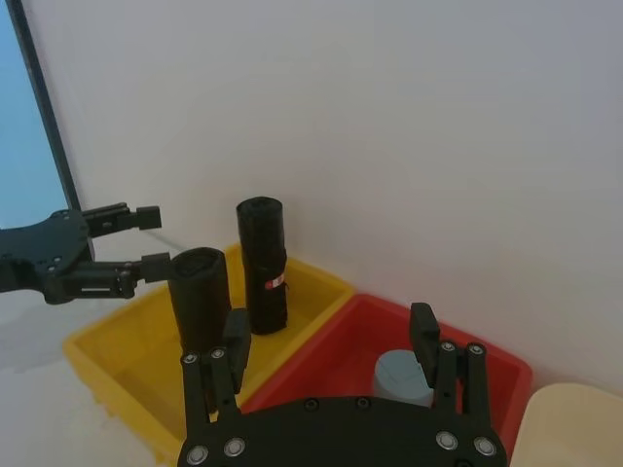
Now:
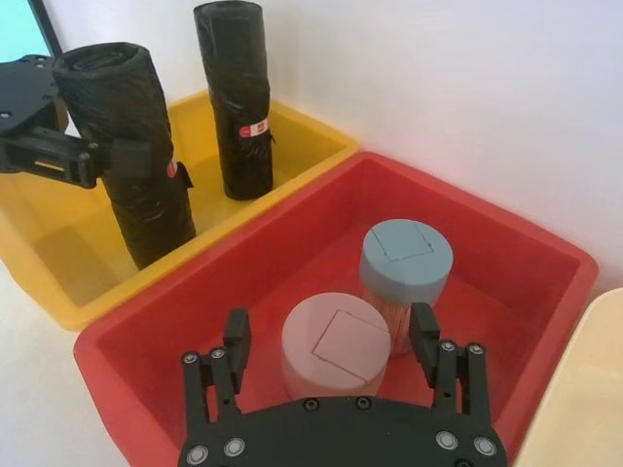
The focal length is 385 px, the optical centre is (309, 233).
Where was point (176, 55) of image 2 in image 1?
[196, 217]
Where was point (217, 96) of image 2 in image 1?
[250, 263]
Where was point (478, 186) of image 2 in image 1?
[444, 316]
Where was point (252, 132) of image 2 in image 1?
[274, 284]
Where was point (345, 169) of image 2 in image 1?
[347, 310]
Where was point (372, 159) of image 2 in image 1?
[366, 300]
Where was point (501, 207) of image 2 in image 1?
[462, 331]
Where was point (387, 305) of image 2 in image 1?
hidden
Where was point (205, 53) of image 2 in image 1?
[244, 237]
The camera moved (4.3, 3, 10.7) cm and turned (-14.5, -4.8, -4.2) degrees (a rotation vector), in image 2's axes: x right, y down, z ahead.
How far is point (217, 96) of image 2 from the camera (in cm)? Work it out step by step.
Same point in image 1: (250, 263)
Lens distortion: small
Without the rotation = (250, 263) rotated by (14.5, 4.8, 4.2) degrees = (284, 162)
Parallax in x = 284 - 217 = 67 px
Pixels from centre = 284 - 309 = -25 px
Depth = (focal length * move right - pixels from centre * move ahead) / parallax = (385 * 4.3 - (-25) * 10.7) / 67 = (1655.5 - (-267.5)) / 67 = 1923 / 67 = 28.7 cm
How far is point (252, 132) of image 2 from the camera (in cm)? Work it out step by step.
Same point in image 1: (274, 284)
Lens distortion: small
Without the rotation = (274, 284) rotated by (14.5, 4.8, 4.2) degrees = (306, 185)
Parallax in x = 306 - 252 = 54 px
Pixels from centre = 306 - 309 = -3 px
Depth = (focal length * move right - pixels from centre * move ahead) / parallax = (385 * 4.3 - (-3) * 10.7) / 54 = (1655.5 - (-32.1)) / 54 = 1687.6 / 54 = 31.3 cm
